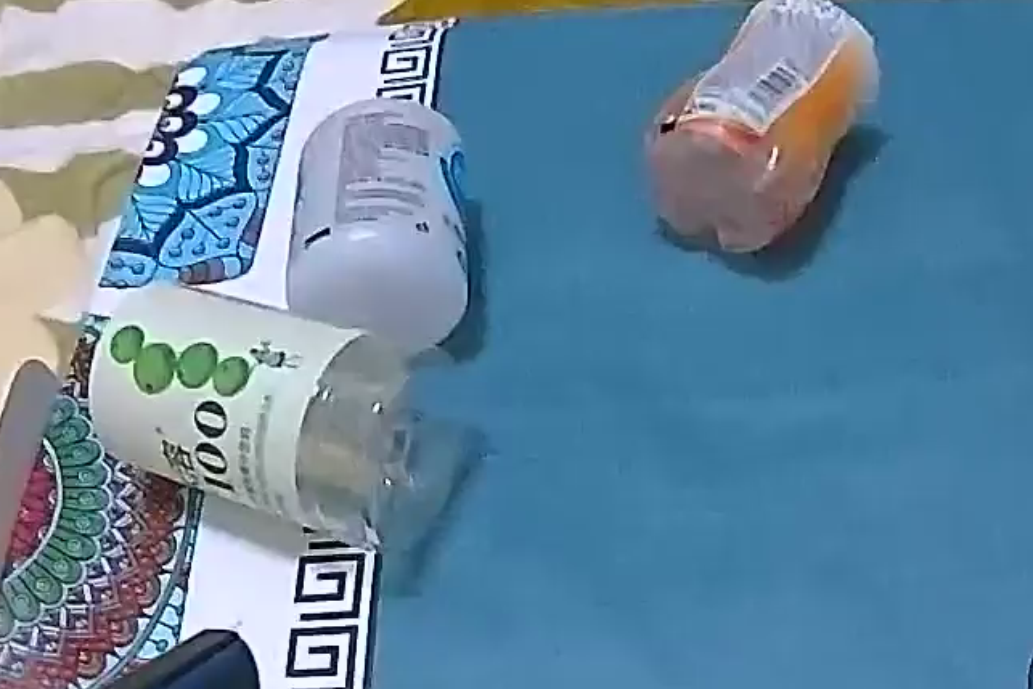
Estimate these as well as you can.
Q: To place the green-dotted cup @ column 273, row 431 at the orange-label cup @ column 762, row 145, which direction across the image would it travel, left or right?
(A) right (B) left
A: A
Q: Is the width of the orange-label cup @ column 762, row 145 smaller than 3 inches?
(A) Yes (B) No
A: A
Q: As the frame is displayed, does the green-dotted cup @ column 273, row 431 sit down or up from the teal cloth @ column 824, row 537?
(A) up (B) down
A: A
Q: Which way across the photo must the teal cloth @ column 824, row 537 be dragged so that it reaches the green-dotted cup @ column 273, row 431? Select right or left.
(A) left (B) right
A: A
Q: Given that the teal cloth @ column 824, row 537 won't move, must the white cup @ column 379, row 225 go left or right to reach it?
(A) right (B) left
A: A
